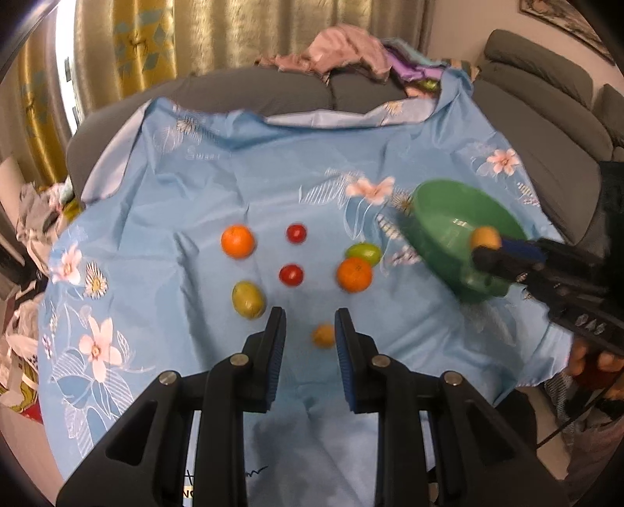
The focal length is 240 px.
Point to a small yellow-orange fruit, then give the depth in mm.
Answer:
(323,335), 232 mm

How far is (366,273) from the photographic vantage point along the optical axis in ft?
0.878

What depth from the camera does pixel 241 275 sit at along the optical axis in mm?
293

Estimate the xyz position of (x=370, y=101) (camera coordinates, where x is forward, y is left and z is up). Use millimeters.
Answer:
(587, -170, 454)

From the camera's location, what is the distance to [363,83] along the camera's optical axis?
1.868 feet

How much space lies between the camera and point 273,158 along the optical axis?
0.492m

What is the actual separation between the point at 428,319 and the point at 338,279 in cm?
11.6

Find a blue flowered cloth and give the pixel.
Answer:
[176, 194]

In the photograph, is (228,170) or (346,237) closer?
(346,237)

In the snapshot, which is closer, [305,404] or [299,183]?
[305,404]

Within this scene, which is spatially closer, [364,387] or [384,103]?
[364,387]

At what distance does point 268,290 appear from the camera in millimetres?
282

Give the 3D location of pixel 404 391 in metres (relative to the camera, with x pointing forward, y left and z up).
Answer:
(0.061, -0.028, -0.042)

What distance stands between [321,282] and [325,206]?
13.7 cm

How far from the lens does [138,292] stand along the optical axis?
0.253m

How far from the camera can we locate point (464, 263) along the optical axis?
0.715ft

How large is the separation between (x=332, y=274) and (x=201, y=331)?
172mm

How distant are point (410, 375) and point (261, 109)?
0.614 meters

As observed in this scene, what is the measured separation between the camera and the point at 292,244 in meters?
0.331

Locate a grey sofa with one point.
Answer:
[546, 137]
